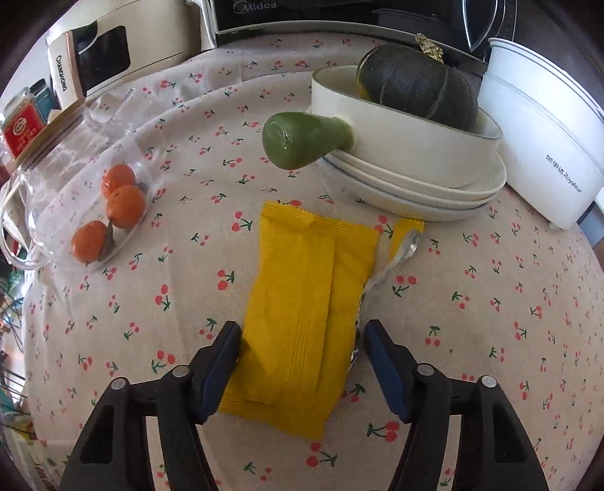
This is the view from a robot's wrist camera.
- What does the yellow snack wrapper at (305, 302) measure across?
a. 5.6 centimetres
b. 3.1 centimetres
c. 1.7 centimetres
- a. 5.6 centimetres
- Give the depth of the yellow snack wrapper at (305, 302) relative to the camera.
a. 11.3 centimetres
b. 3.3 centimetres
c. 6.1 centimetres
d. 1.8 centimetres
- a. 11.3 centimetres
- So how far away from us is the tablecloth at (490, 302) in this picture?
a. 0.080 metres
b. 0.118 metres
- b. 0.118 metres
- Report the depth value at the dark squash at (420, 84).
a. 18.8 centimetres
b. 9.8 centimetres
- b. 9.8 centimetres
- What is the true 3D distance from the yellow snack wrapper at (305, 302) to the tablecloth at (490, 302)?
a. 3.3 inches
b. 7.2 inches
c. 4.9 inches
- c. 4.9 inches
